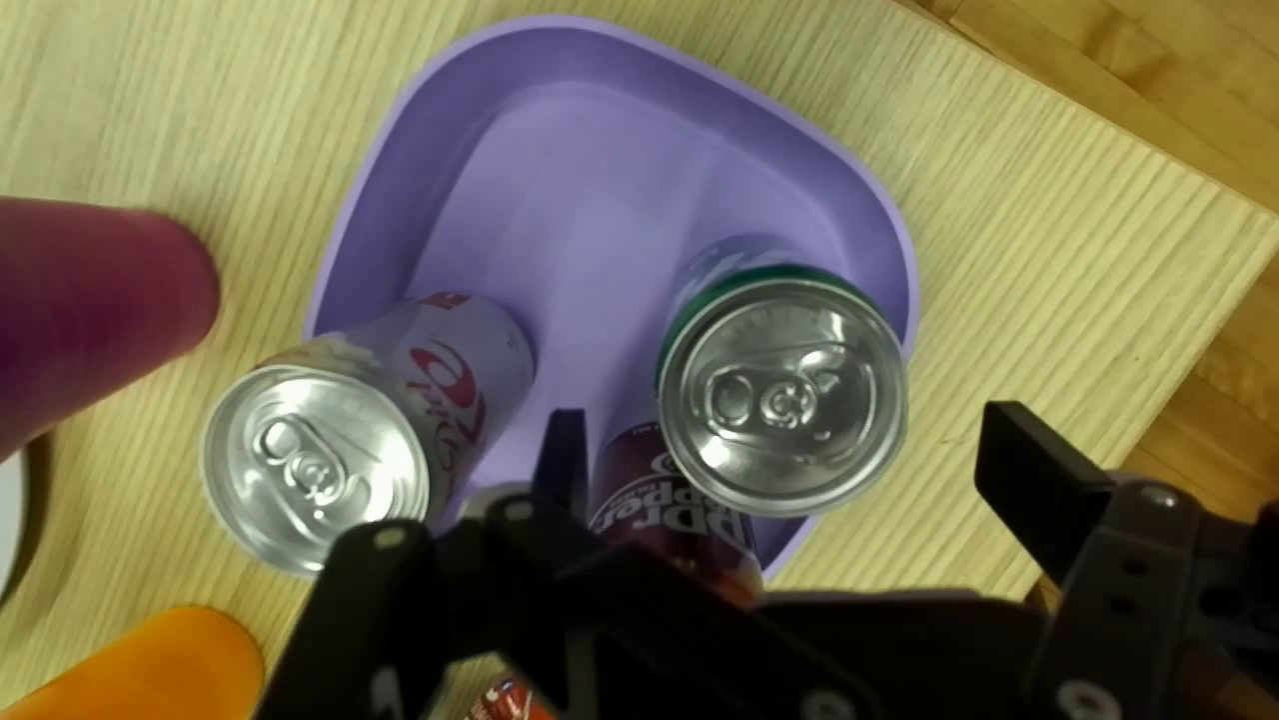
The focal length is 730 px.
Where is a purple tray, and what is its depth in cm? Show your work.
Position in the image: (575, 156)
Edges: (306, 323), (836, 143)
Apparent size = √((836 - 306)² + (323 - 143)²) = 560 px
Actual size ≈ 18.0 cm
Depth = focal length · actual size / apparent size = 730 · 18.0 / 560 = 23.5 cm
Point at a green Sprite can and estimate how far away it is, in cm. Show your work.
Position in the image: (779, 363)
Edges: (658, 371), (905, 380)
Apparent size = √((905 - 658)² + (380 - 371)²) = 247 px
Actual size ≈ 5.3 cm
Depth = focal length · actual size / apparent size = 730 · 5.3 / 247 = 15.7 cm
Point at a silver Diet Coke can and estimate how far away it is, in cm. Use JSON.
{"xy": [348, 433], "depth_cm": 16.2}
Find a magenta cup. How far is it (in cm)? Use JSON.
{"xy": [108, 276], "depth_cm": 21.4}
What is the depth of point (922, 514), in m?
0.281
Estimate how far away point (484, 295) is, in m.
0.269
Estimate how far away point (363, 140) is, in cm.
26.0
